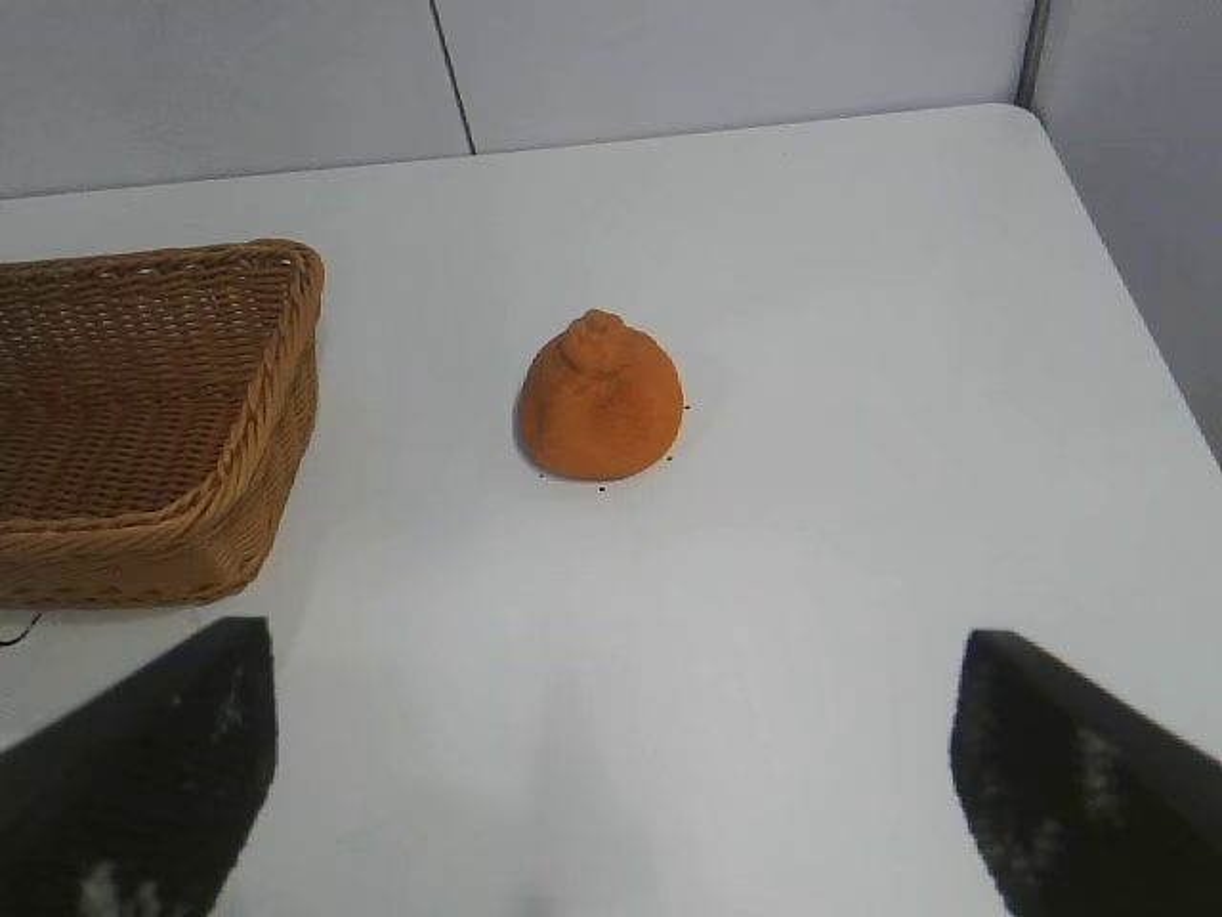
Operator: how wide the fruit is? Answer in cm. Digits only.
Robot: 7.9
